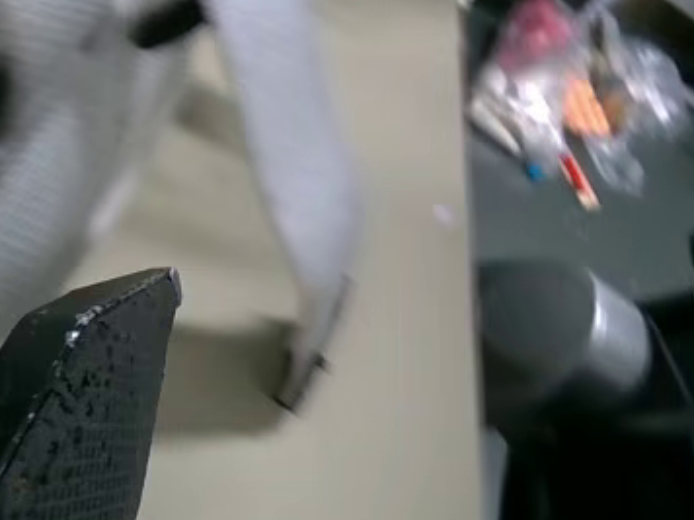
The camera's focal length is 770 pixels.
Input: What distance separates the surface at column 4, row 351 from the loose strap @ column 275, row 98? Round it.
Output: The straight-line distance between the surface at column 4, row 351 and the loose strap @ column 275, row 98 is 4 centimetres.
Input: For the surface at column 4, row 351 and the loose strap @ column 275, row 98, whose distance to the camera is larger?
Output: In this photo, of the surface at column 4, row 351 and the loose strap @ column 275, row 98, the more distant one is the loose strap @ column 275, row 98.
Input: How distant is the surface at column 564, row 322 from the surface at column 324, row 404? Round it.
Output: The distance from the surface at column 324, row 404 to the surface at column 564, row 322 is 23 centimetres.
Input: In three-dimensional space, how far apart are the surface at column 394, row 300 and the surface at column 41, row 384? Round it.
Output: Taking depth into account, the surface at column 394, row 300 and the surface at column 41, row 384 are 11 centimetres apart.
